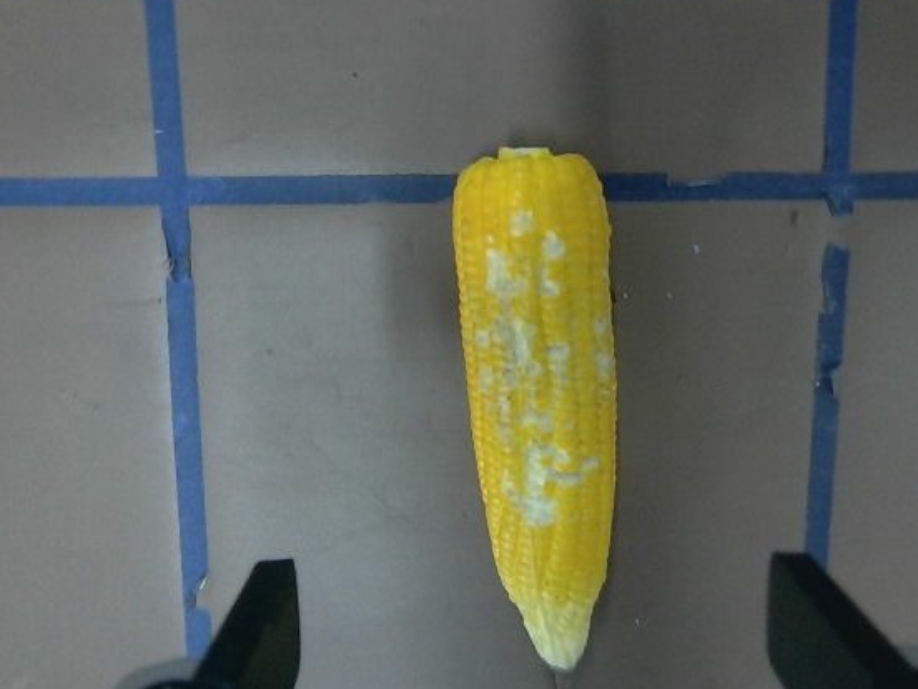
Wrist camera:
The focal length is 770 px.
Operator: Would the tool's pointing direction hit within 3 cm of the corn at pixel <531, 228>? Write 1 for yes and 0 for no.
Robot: 0
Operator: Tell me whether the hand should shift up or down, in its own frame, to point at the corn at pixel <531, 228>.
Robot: up
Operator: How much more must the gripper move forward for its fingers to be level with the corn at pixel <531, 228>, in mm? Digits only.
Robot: 79
